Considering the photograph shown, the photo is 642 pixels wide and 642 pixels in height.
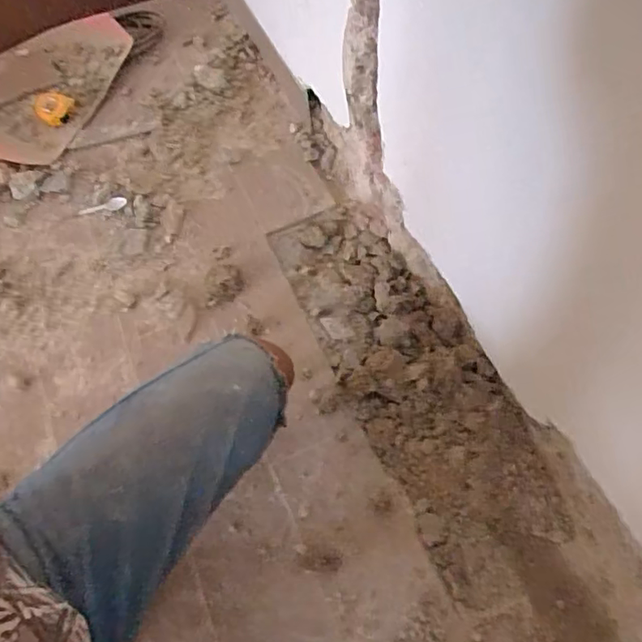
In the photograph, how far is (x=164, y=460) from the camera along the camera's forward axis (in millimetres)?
581

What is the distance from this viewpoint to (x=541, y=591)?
2.391ft

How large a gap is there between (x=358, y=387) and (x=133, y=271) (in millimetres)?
449

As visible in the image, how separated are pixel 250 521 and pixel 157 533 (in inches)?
9.50

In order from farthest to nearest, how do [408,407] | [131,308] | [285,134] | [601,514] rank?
1. [285,134]
2. [131,308]
3. [408,407]
4. [601,514]

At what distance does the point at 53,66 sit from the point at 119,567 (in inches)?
39.93

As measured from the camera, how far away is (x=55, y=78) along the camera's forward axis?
1.12m

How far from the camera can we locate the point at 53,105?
3.641 feet

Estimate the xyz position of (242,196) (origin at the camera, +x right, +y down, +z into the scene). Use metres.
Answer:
(-0.146, -0.232, 1.035)

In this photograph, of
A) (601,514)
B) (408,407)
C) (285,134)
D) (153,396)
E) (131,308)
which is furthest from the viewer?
(285,134)

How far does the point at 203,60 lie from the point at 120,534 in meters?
1.01

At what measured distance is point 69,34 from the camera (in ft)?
3.67

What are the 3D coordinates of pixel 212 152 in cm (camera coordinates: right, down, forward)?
(-21.1, -32.8, 107.9)

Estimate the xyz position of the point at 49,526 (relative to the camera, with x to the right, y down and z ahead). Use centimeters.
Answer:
(-25.8, 19.5, 52.5)

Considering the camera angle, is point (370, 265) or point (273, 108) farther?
point (273, 108)

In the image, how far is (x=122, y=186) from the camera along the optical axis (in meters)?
1.05

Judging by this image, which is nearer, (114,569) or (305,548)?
(114,569)

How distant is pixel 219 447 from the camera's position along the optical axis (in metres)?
0.60

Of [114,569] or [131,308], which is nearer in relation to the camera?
[114,569]

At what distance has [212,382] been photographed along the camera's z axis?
0.65m

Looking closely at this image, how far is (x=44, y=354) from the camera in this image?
2.975 feet

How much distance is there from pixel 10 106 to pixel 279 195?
59.0 cm

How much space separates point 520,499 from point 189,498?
0.46 meters
